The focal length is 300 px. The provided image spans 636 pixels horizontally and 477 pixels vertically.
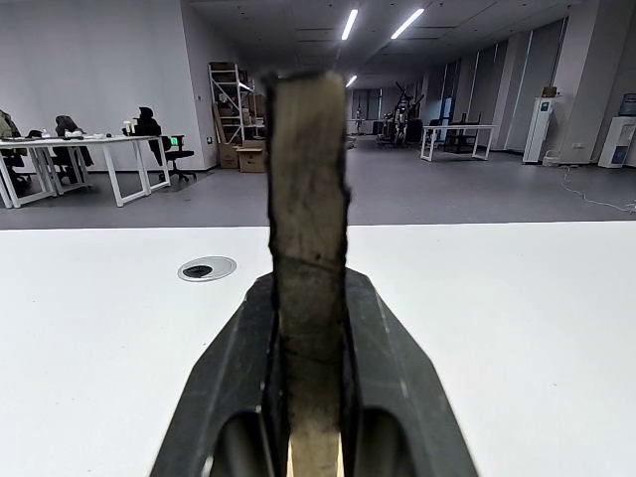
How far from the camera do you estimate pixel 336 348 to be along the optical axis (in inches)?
2.54

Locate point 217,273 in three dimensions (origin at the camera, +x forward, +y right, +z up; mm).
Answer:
(259, -85, -15)

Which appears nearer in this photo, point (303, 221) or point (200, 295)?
point (303, 221)

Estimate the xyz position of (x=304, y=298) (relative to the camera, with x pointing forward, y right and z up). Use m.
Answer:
(0.062, -0.002, -0.009)

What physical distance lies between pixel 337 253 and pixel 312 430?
4.4cm

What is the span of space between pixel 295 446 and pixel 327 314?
0.038 meters

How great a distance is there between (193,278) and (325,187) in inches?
8.81

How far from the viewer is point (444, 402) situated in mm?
55

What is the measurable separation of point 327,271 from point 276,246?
0.037ft

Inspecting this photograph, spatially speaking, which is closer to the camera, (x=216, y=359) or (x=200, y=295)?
(x=216, y=359)

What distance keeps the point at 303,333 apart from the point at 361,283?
2.2 cm

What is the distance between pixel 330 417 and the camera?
0.071 metres

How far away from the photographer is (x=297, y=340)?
0.211 feet

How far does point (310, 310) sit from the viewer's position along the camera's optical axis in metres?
0.063

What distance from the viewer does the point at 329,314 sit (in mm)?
63

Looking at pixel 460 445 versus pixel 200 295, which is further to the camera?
pixel 200 295

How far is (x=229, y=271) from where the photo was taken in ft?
0.860

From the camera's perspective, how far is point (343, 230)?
0.060m

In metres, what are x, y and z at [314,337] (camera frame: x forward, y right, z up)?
(0.064, 0.000, -0.017)

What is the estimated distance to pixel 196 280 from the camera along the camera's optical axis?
25.0 cm

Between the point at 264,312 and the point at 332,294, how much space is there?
0.056ft
